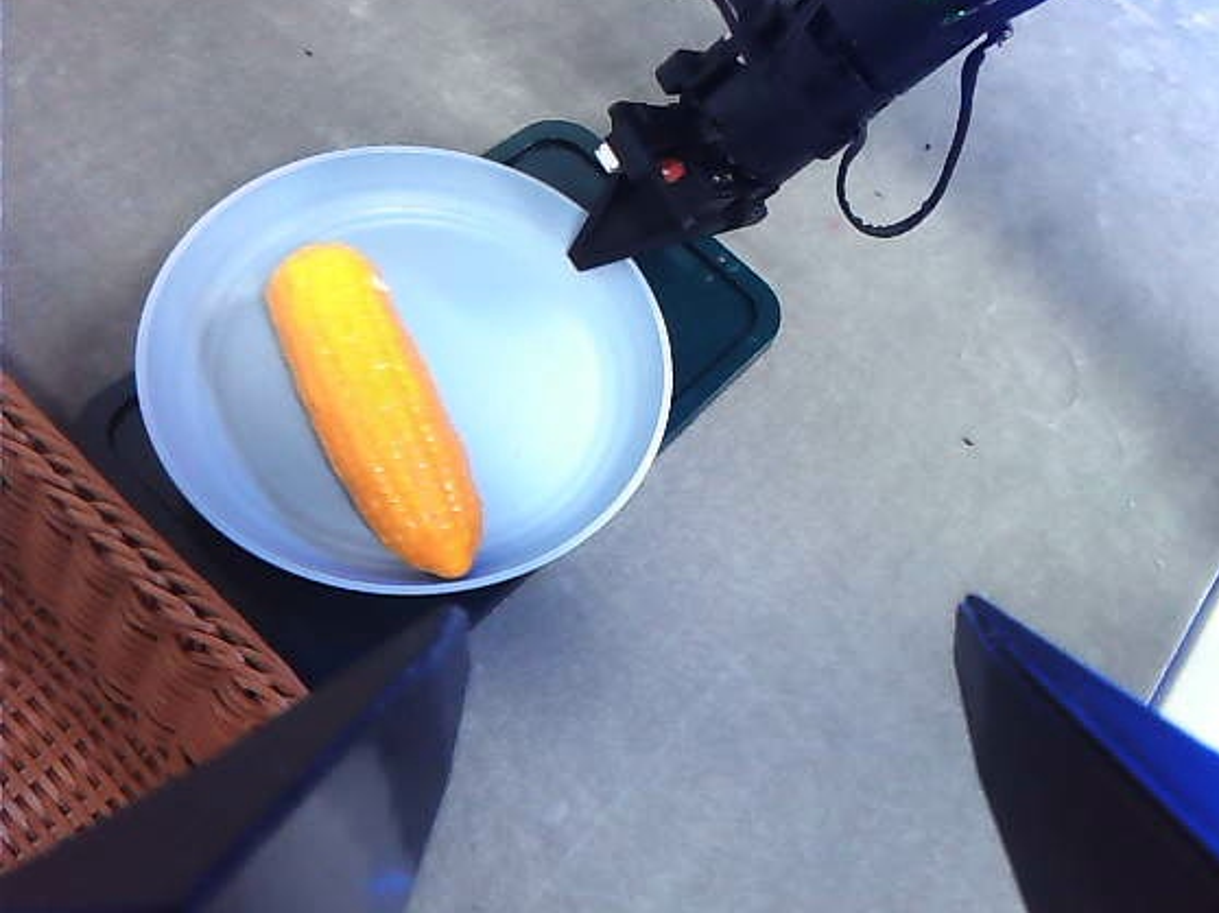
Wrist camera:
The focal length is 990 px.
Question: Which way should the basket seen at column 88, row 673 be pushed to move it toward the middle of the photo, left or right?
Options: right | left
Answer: right

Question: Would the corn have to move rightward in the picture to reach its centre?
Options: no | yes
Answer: yes

